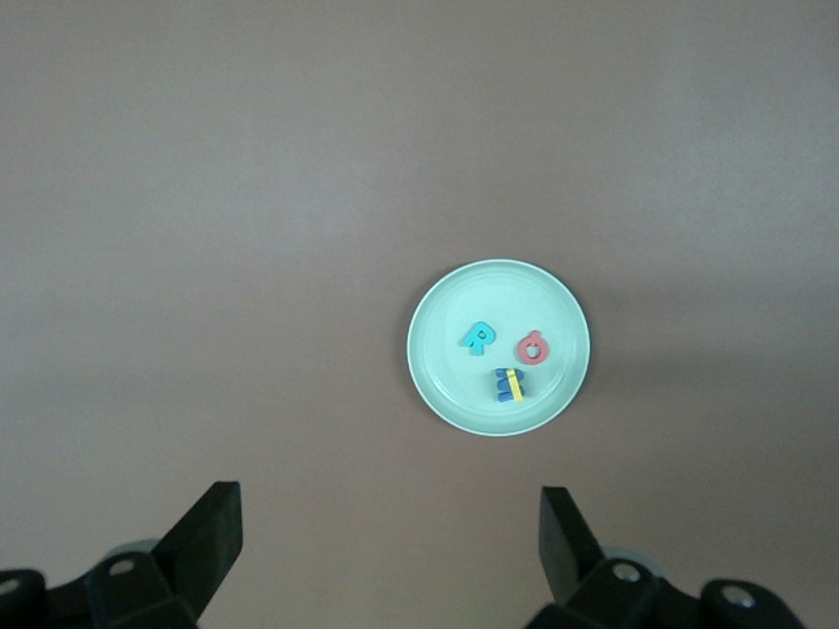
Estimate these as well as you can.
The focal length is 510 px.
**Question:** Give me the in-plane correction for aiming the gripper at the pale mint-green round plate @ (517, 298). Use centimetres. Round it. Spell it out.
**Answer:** Right: eleven centimetres, up: five centimetres

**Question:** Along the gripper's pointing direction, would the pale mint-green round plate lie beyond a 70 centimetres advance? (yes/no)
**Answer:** No

